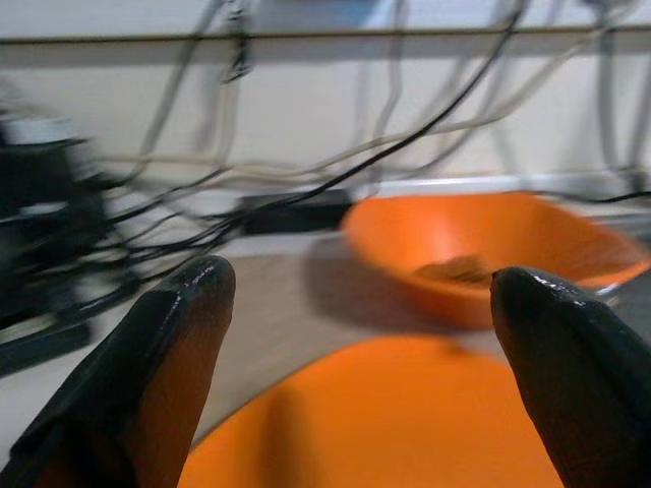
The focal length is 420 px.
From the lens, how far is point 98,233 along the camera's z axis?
1.297ft

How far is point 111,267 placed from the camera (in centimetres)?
35.0

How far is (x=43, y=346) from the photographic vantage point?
10.15 inches

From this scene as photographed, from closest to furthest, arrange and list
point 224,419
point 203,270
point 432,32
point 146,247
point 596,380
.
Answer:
point 596,380 < point 203,270 < point 224,419 < point 146,247 < point 432,32

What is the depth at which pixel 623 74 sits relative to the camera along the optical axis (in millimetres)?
484

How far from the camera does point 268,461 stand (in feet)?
0.575

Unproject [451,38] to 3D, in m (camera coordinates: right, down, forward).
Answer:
(0.130, -0.226, 0.443)

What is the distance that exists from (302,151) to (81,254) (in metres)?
0.250

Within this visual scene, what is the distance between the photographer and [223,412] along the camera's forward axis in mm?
211

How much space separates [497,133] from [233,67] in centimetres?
31.7

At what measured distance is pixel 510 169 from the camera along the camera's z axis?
521 millimetres

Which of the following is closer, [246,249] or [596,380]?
[596,380]

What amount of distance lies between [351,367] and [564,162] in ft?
1.476

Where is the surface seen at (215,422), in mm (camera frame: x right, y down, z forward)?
(-57, 88, 204)

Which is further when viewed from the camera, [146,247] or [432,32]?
[432,32]

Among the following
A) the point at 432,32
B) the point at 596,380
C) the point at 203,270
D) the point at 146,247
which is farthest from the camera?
the point at 432,32

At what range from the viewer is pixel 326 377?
21.8 centimetres

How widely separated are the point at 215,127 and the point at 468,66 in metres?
0.291

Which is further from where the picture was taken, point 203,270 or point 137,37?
point 137,37

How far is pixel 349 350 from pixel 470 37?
382mm

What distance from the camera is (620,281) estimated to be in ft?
0.724

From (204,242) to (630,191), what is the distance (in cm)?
52.1

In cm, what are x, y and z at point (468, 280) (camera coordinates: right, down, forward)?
(10.7, 2.6, 32.0)
